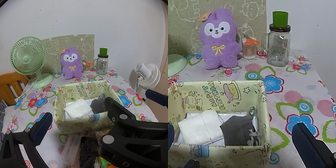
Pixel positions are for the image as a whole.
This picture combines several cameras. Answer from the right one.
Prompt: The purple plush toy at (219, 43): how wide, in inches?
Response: 4.9 inches.

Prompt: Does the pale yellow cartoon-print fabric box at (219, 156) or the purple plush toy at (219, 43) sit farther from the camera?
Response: The purple plush toy.

